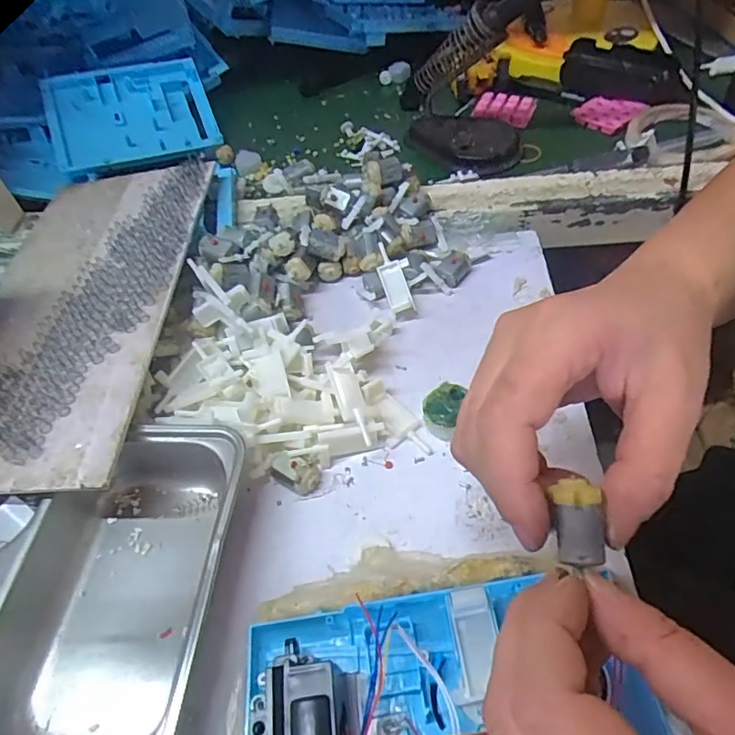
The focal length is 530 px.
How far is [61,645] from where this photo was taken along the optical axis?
0.918ft

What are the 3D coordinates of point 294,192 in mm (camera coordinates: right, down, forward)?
(-66, -159, 488)

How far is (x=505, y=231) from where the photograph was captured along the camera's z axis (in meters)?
0.439

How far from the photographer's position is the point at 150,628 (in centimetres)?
28.1

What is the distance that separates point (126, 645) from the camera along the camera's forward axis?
0.909ft

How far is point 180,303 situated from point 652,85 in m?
0.507

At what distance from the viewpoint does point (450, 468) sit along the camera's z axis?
1.053 feet

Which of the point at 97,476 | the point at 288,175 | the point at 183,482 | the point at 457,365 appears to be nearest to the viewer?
the point at 97,476

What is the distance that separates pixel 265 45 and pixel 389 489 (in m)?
0.603

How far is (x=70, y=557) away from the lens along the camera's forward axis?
30.8cm

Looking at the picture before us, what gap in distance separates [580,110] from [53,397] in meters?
0.528

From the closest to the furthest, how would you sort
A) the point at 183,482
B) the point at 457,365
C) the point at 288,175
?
the point at 183,482 < the point at 457,365 < the point at 288,175

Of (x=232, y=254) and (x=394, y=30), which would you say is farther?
(x=394, y=30)

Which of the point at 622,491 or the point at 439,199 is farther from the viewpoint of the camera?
the point at 439,199

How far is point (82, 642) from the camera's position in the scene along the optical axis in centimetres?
28.0

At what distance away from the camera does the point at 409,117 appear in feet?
1.851

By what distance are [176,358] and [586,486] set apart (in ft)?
0.954

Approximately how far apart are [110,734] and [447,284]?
13.26 inches

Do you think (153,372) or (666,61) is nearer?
(153,372)

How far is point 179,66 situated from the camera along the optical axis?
0.591 m

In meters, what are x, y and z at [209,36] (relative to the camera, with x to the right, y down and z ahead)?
(-0.187, -0.394, 0.638)

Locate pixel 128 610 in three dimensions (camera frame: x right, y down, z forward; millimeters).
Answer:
(-129, 131, 289)

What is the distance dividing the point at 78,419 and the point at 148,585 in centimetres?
10.3
